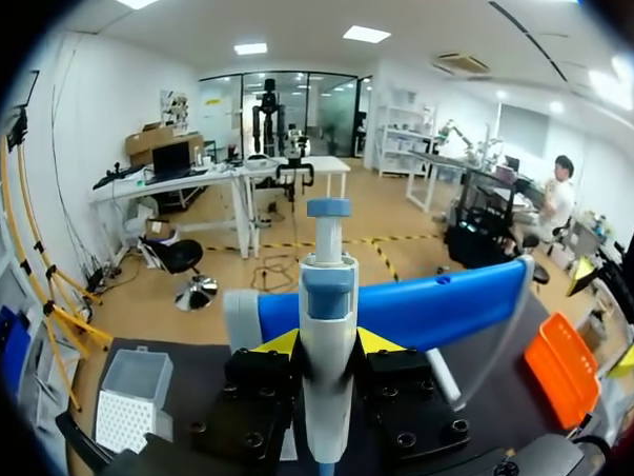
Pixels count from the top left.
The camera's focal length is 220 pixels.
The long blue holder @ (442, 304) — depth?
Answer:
0.144 m from the camera.
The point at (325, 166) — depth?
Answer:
1.641 m from the camera.
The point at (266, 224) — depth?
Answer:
2.352 m from the camera.
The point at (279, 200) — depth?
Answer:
2.934 m from the camera.
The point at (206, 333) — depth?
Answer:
1.215 m from the camera.
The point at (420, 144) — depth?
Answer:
4.115 m from the camera.
